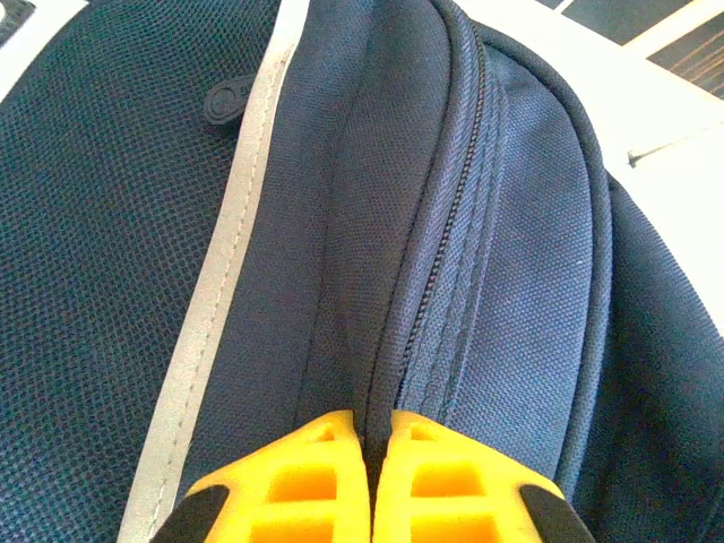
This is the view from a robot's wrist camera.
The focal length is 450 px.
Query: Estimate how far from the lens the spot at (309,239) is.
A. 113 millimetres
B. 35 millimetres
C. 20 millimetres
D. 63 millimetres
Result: A
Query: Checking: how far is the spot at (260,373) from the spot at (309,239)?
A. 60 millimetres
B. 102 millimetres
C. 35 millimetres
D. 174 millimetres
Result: C
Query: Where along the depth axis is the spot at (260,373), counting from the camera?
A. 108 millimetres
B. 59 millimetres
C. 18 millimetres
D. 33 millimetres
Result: A
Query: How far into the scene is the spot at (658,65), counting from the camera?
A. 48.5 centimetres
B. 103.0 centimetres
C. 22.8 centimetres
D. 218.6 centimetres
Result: A
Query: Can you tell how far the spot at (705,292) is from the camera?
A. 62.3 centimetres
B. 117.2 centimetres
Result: A
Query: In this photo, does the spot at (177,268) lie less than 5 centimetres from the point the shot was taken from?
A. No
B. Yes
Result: A
